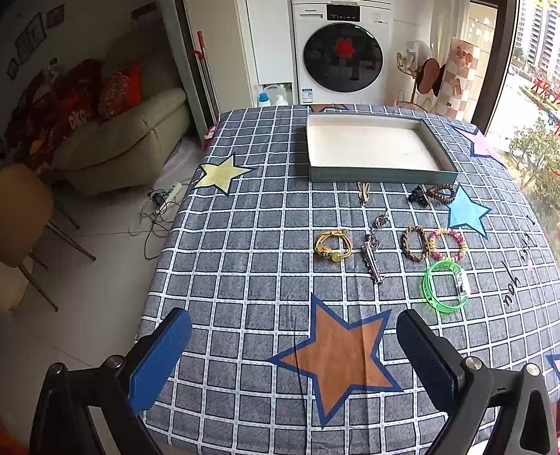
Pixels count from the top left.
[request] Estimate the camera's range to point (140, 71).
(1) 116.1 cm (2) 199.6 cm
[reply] (1)
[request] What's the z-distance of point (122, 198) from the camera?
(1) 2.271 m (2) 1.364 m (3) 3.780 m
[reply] (2)
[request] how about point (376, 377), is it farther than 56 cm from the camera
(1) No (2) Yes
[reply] (1)
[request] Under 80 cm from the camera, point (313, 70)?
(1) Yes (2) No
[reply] (2)
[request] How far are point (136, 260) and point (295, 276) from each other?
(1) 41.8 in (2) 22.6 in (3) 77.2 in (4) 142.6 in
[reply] (1)
